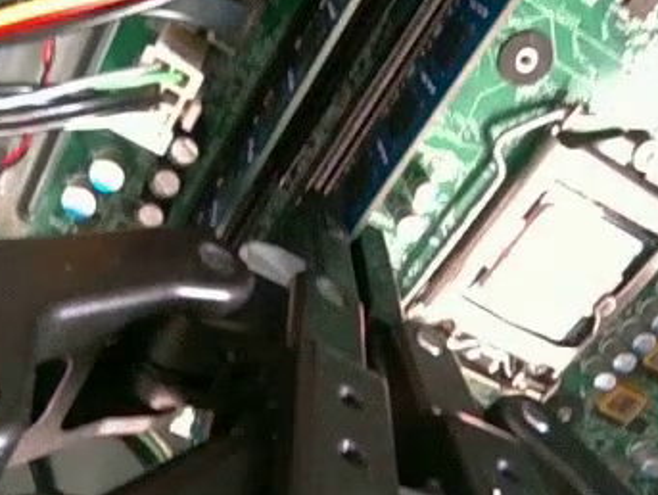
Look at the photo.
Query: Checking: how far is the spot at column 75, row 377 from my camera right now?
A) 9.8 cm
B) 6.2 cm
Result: A)
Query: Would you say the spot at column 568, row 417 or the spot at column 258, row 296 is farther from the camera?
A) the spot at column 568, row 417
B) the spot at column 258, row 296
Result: A)
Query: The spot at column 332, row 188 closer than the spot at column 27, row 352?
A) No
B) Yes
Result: A)
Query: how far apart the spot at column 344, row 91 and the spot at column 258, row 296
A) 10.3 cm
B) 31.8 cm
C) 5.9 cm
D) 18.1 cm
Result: C)
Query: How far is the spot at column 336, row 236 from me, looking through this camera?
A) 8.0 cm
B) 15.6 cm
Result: B)
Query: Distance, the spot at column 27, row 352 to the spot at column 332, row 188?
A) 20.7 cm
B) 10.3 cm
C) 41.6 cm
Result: B)
